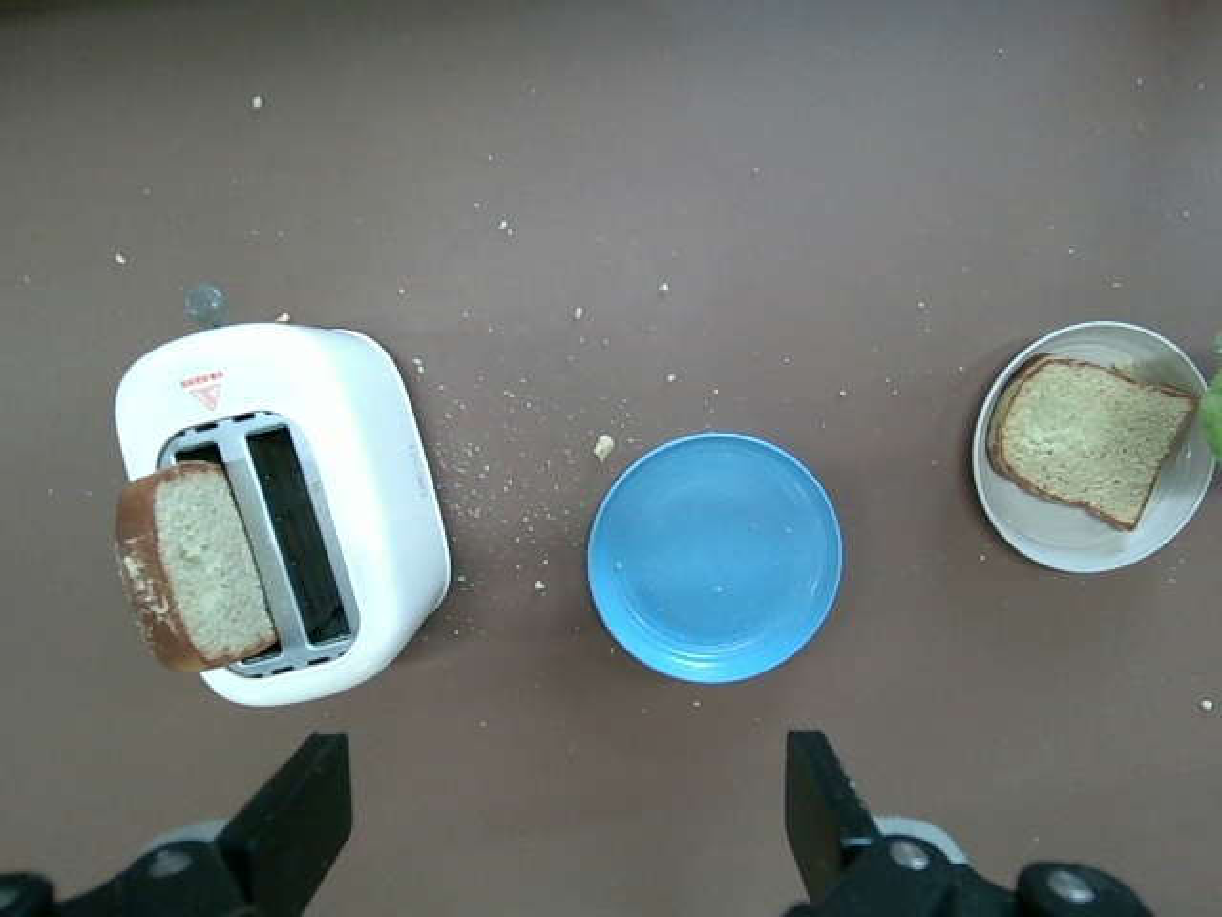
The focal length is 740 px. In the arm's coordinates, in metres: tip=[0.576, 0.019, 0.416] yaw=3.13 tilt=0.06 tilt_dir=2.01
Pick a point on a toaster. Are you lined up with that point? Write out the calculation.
Toaster: pixel (294, 405)
Going straight down, the gripper lands at: (590, 470)
Gap right in the picture ≈ -0.162 m
Gap up in the picture ≈ 0.063 m
Picture right, in the arm's axes = (cos(yaw), sin(yaw)) = (cos(3.13), sin(3.13)) = (-1.000, 0.012)
Picture up, in the arm's axes = (-sin(yaw), cos(yaw)) = (-0.012, -1.000)
Move = gap right × picture right + gap up × picture up = -0.162 × (-1.000, 0.012) + 0.063 × (-0.012, -1.000) = (0.161, -0.065) m
Target = tip + move = (0.576, 0.019) + (0.161, -0.065) = (0.737, -0.046) m
Distance to move = √(0.161² + (-0.065)²) = 0.174 m
Lined up (within 0.02 m)? 0.174 ≥ 0.02, so no
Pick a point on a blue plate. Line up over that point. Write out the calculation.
Blue plate: pixel (715, 539)
Going straight down, the gripper lands at: (590, 470)
Gap right in the picture ≈ 0.098 m
Gap up in the picture ≈ -0.056 m
Picture right, in the arm's axes = (cos(yaw), sin(yaw)) = (cos(3.13), sin(3.13)) = (-1.000, 0.012)
Picture up, in the arm's axes = (-sin(yaw), cos(yaw)) = (-0.012, -1.000)
Move = gap right × picture right + gap up × picture up = 0.098 × (-1.000, 0.012) + (-0.056) × (-0.012, -1.000) = (-0.097, 0.057) m
Target = tip + move = (0.576, 0.019) + (-0.097, 0.057) = (0.479, 0.076) m
Distance to move = √((-0.097)² + 0.057²) = 0.113 m
Lined up already (within 0.02 m)? 0.113 ≥ 0.02, so no
